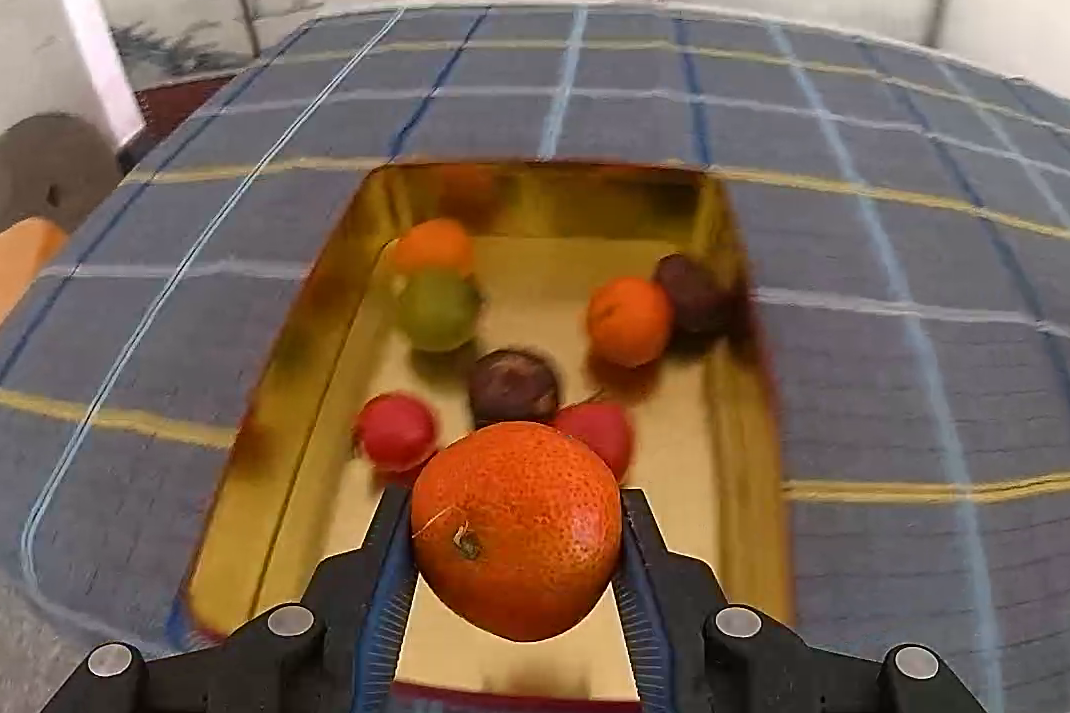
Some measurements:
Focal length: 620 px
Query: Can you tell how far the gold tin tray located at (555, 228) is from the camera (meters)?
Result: 0.316
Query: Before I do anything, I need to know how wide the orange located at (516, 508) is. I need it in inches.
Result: 1.4
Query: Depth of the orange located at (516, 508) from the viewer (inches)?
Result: 3.7
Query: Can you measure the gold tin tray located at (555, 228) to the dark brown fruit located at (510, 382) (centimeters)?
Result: 11.7
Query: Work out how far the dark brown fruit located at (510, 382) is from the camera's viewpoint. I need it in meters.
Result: 0.228
